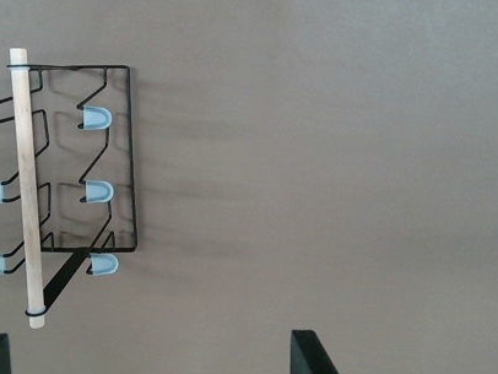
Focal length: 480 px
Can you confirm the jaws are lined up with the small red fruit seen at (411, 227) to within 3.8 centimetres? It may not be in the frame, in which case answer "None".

None

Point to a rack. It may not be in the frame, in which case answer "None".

(124, 156)

